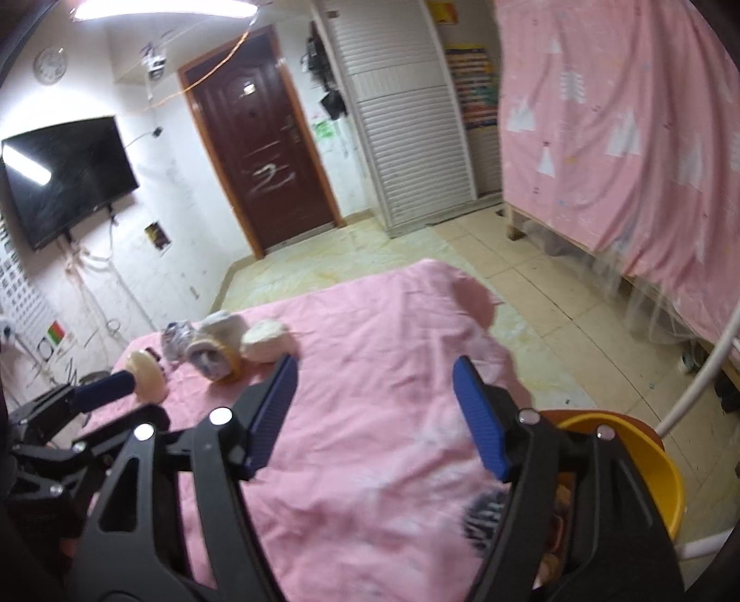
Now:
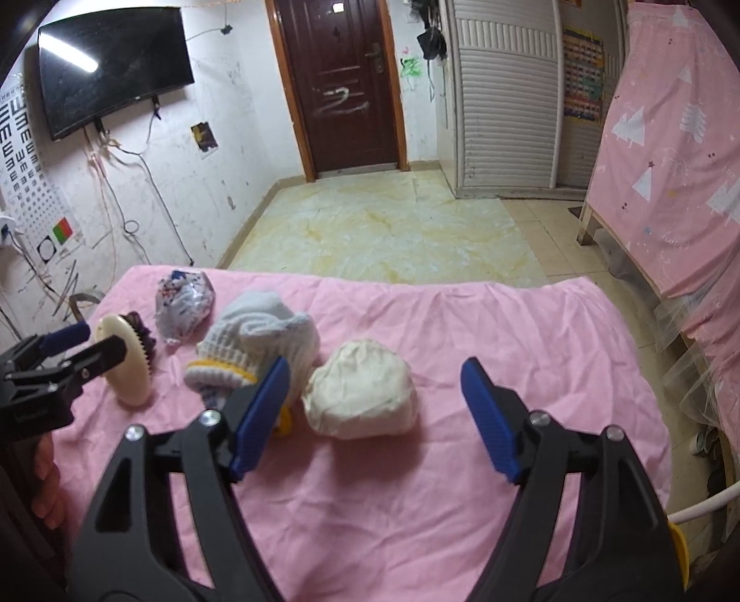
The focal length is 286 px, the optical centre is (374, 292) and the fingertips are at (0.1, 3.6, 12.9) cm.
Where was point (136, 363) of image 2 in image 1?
[156, 375]
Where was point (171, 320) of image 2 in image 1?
[173, 349]
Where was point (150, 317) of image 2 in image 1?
[159, 351]
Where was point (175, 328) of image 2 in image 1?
[176, 353]
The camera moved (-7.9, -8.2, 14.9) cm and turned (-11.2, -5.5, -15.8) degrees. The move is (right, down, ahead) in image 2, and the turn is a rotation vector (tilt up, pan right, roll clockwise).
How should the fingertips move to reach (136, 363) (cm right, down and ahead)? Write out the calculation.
Match in image 1: (156, 375)
Lens distortion: too large to triangulate
Depth by eye ~ 15.0 cm
Right of the camera ~ -17.6 cm
Down from the camera ~ 5.3 cm
From the fingertips = (right, down, depth) - fingertips = (-17.6, 5.3, 15.0) - (0.1, 3.6, 12.9) = (-17.7, 1.7, 2.1) cm
Would closing now pinch that exact spot? no
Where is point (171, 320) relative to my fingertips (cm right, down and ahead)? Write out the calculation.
Match in image 1: (173, 349)
Lens distortion: too large to triangulate
Depth by eye ~ 19.4 cm
Right of the camera ~ -17.0 cm
Down from the camera ~ 2.4 cm
From the fingertips = (right, down, depth) - fingertips = (-17.0, 2.4, 19.4) - (0.1, 3.6, 12.9) = (-17.1, -1.2, 6.5) cm
Would closing now pinch that exact spot? no
